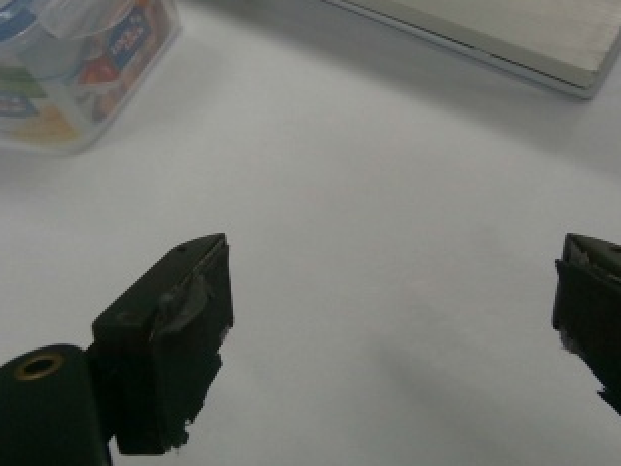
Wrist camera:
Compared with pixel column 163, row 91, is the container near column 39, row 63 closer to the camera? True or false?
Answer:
true
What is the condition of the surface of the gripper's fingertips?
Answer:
Worn, with ragged, torn edges
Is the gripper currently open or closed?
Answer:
The gripper is open.
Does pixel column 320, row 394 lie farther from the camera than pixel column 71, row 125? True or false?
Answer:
false
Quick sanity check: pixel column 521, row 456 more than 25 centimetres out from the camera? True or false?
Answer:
false
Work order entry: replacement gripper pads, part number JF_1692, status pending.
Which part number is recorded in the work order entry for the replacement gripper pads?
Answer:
The recorded part number is JF_1692.
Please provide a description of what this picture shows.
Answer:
The picture shows two dark, worn gripper fingers held apart above a white surface, with a clear plastic container at the upper left and part of a flat, pale object with a silvery edge at the upper right.
